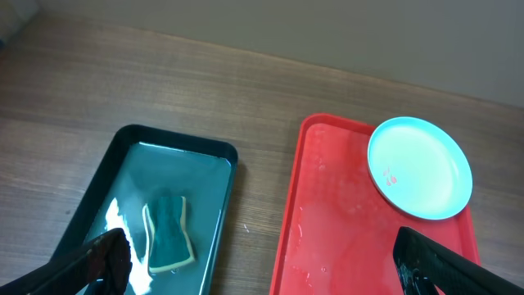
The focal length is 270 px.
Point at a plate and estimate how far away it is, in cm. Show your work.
Location: (417, 161)
Opposite edges: (371, 136), (467, 200)
Size in pixels = √((467 - 371)² + (200 - 136)²) = 115 px
Actual size ≈ 18.4 cm
Depth = focal length × actual size / size in pixels = 270 × 18.4 / 115 = 43.2 cm
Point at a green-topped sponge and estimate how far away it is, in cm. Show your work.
Location: (172, 255)
Opposite edges: (161, 195), (172, 270)
Size in pixels = √((172 - 161)² + (270 - 195)²) = 76 px
Actual size ≈ 9.6 cm
Depth = focal length × actual size / size in pixels = 270 × 9.6 / 76 = 34.1 cm
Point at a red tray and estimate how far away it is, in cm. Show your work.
Location: (341, 224)
Opposite edges: (287, 202), (474, 237)
Size in pixels = √((474 - 287)² + (237 - 202)²) = 190 px
Actual size ≈ 29.6 cm
Depth = focal length × actual size / size in pixels = 270 × 29.6 / 190 = 42.1 cm
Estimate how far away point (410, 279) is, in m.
0.09
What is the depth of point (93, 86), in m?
0.48
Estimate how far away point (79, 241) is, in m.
0.34
